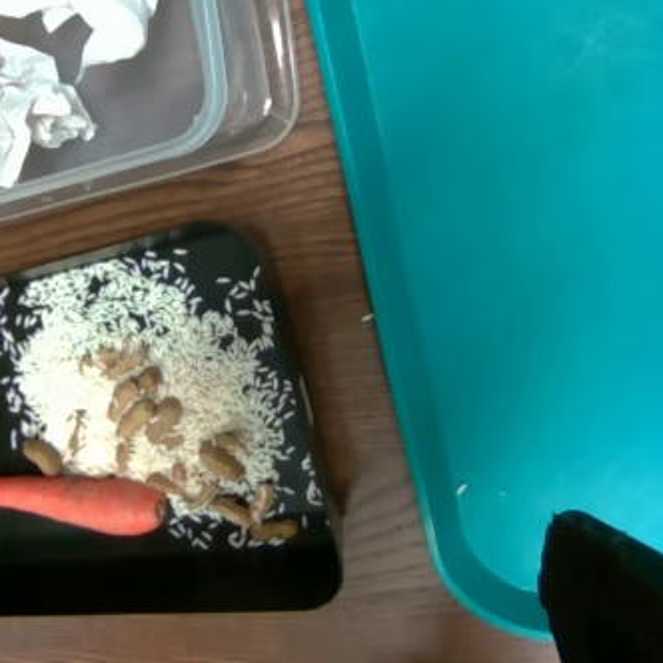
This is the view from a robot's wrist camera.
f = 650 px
lateral gap from the fingertips to the black tray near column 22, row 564 - left: 0.133 m
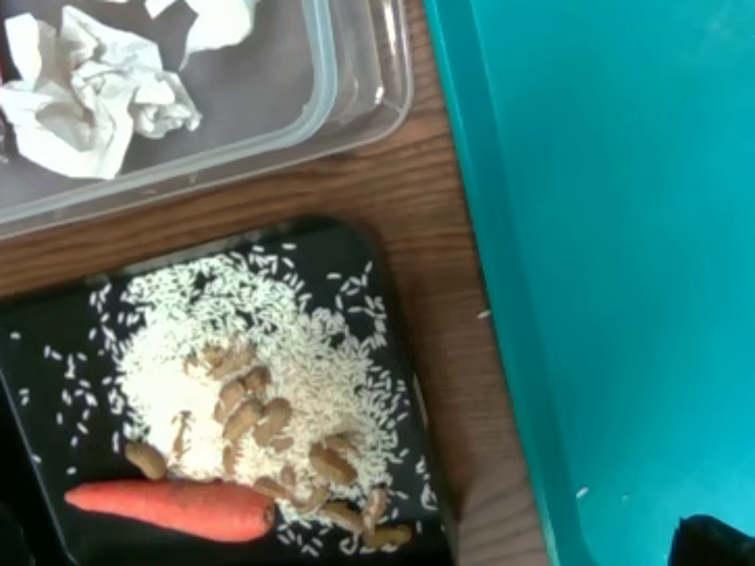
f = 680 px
lateral gap from the fingertips to the carrot - left: 0.066 m
